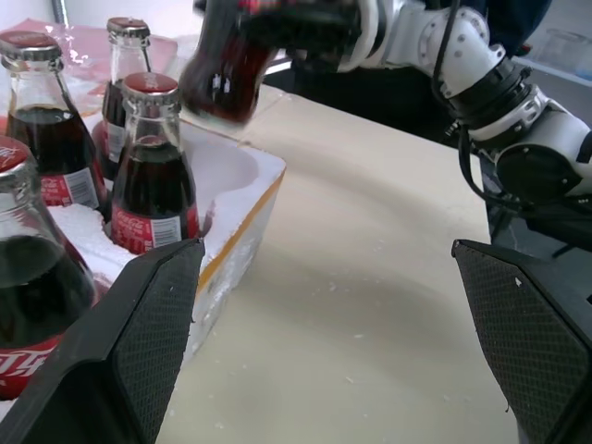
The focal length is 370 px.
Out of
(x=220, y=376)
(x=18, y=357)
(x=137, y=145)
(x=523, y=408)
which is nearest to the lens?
(x=523, y=408)

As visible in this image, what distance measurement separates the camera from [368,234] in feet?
1.381

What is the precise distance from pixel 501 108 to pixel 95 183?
31.6 cm

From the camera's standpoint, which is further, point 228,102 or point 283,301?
point 283,301

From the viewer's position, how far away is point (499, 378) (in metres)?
0.081

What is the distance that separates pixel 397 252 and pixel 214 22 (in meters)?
0.296

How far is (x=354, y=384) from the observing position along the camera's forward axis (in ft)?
0.896

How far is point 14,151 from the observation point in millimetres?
118

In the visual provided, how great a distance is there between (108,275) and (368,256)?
0.868 feet

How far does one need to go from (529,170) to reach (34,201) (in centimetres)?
33.7

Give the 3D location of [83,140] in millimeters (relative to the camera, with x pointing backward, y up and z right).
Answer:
(-229, 53, -134)

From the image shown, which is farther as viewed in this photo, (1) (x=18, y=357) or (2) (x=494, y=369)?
(1) (x=18, y=357)

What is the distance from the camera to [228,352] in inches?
10.68

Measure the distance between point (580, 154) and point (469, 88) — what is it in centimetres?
10.3

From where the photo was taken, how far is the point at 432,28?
28.2cm

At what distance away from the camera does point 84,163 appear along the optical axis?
0.231 m

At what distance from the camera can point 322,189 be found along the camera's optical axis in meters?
0.475

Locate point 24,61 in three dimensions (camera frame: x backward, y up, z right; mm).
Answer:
(-190, 86, -142)

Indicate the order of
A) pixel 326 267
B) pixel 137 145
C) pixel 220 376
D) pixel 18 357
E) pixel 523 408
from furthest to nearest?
pixel 326 267 → pixel 220 376 → pixel 137 145 → pixel 18 357 → pixel 523 408

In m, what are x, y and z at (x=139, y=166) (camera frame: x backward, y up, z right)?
(-0.197, 0.031, -0.084)

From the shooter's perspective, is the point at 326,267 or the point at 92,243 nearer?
the point at 92,243

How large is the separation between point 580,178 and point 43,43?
381 mm

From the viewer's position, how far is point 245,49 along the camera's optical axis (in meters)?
0.207
